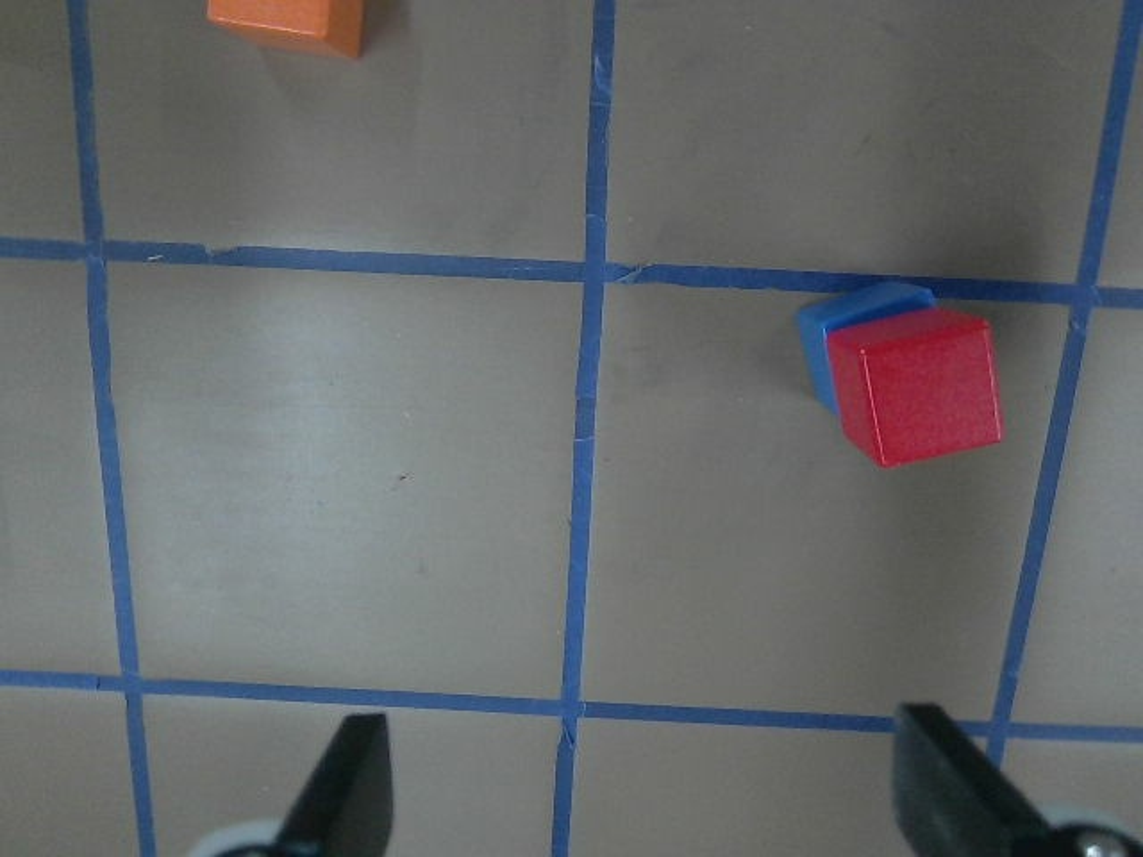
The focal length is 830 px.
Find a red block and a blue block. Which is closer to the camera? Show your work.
Red block: pixel (915, 374), depth: about 31.7 cm
Blue block: pixel (886, 299), depth: about 36.4 cm
Comparison: 31.7 < 36.4
Closer: red block
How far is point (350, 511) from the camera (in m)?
0.436
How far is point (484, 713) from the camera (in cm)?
46.3
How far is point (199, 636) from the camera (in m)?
0.456
